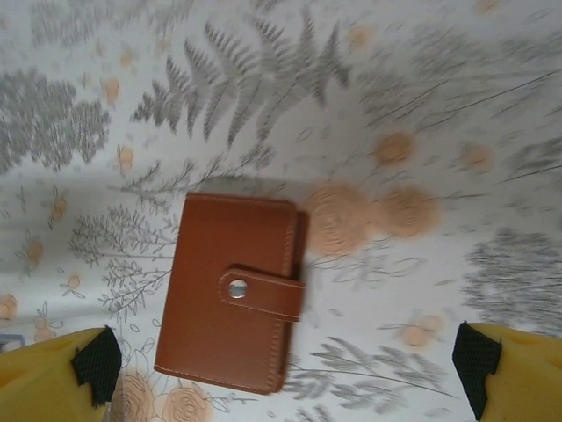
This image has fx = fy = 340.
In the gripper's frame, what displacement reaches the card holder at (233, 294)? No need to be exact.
left: 3cm, down: 5cm, forward: 8cm
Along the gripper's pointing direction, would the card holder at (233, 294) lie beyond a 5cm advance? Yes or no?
yes
